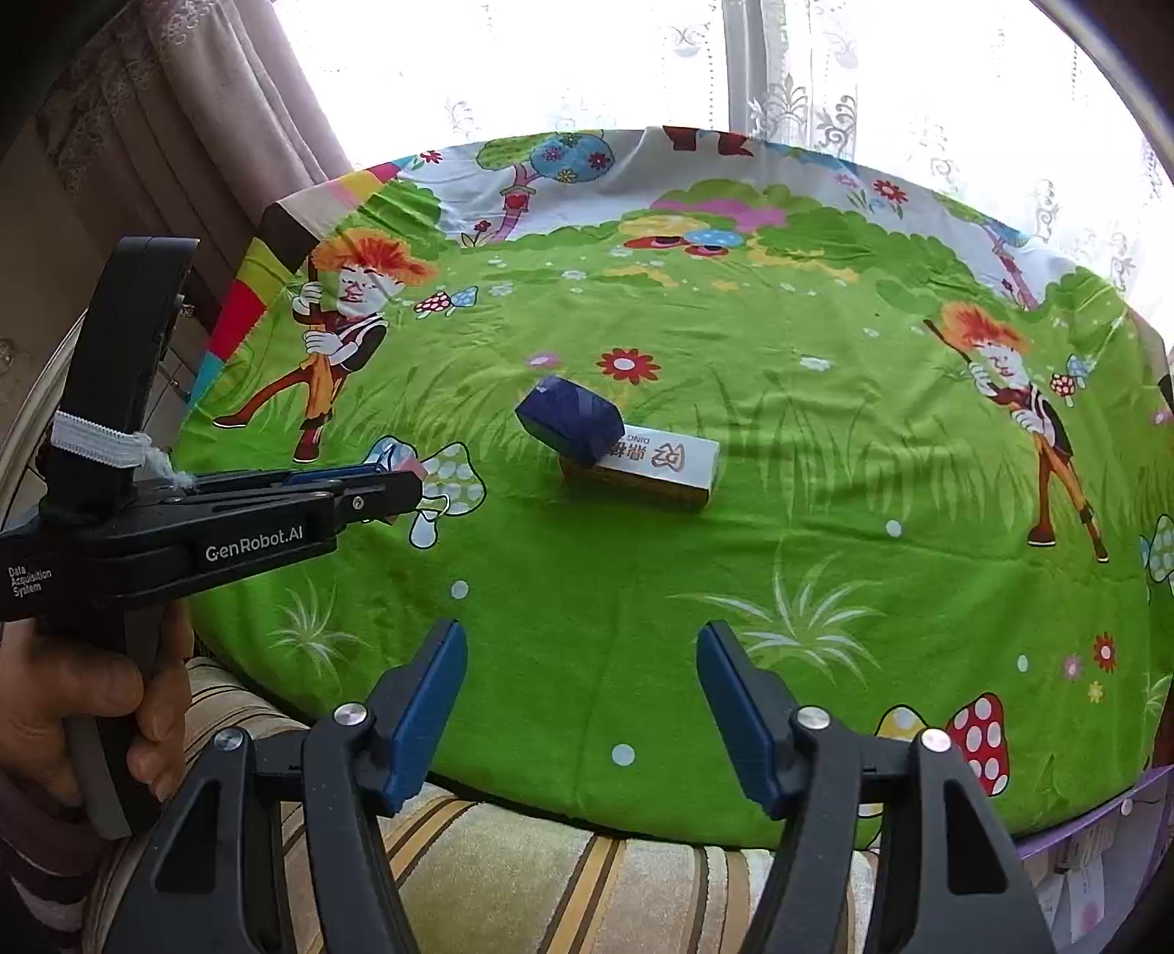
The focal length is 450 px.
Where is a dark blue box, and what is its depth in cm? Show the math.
Pixel: (577, 422)
Opposite edges: (530, 391), (612, 446)
Apparent size = sqrt((612 - 530)^2 + (446 - 391)^2) = 99 px
Actual size ≈ 5.1 cm
Distance from the camera = focal length * actual size / apparent size = 450 * 5.1 / 99 = 23.2 cm
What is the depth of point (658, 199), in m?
0.413
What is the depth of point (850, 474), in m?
0.220
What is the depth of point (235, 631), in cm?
22.3
